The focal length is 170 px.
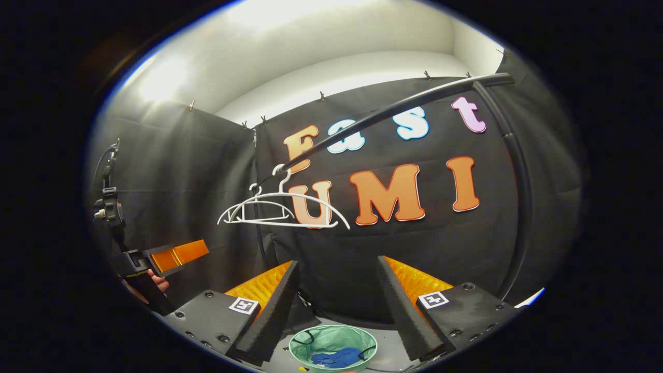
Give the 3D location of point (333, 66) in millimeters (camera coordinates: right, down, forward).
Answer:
(2, -1455, 1282)

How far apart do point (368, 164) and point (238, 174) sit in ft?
2.70

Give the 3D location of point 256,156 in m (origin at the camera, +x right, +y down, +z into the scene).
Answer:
(-0.552, -0.281, 1.096)

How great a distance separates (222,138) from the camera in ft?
2.99

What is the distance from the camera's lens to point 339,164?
33.31 inches

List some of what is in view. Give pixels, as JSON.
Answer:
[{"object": "green hamper", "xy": [316, 339]}]

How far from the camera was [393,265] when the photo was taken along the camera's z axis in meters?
0.12

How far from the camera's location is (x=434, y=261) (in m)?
0.63

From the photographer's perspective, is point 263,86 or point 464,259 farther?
point 263,86

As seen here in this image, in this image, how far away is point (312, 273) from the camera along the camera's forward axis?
98.8cm

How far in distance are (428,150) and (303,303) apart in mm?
1546

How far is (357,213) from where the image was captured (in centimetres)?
80.4

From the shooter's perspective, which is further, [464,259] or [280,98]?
[280,98]

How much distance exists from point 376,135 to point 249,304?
841 millimetres

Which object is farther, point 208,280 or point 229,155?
point 229,155

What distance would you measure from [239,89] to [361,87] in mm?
1827

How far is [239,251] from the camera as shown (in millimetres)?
880

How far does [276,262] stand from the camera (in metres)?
1.11
